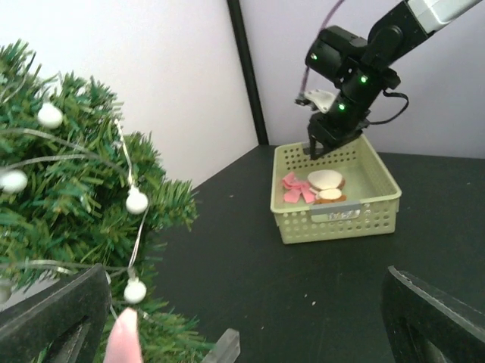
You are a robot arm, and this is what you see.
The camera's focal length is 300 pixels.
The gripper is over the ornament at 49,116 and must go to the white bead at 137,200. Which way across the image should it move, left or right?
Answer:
right
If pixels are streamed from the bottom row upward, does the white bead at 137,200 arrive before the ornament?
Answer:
yes
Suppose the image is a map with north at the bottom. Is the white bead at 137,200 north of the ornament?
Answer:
yes
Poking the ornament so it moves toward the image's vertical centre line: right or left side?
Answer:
left
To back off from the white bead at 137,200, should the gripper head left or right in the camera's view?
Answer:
right
